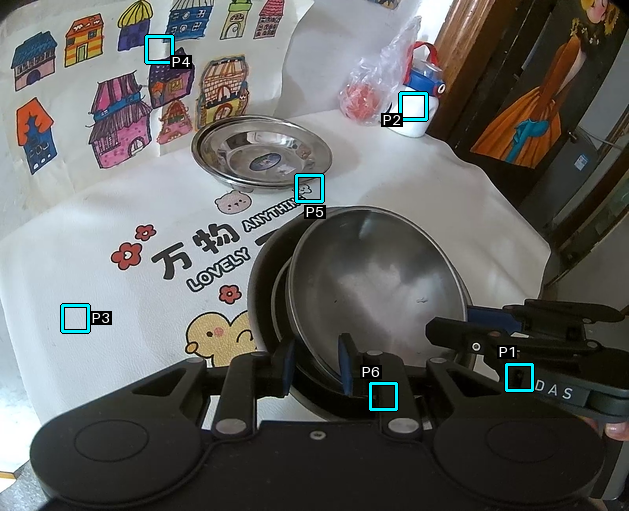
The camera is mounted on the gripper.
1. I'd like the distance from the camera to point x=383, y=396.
approximately 7.5 cm
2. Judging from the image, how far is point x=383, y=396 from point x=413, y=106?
approximately 55.3 cm
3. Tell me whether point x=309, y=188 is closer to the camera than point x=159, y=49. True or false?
false
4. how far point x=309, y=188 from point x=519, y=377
approximately 30.8 cm
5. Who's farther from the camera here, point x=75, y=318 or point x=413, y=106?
point x=413, y=106
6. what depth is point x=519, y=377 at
approximately 11.0 cm
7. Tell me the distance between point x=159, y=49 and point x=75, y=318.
approximately 28.0 cm
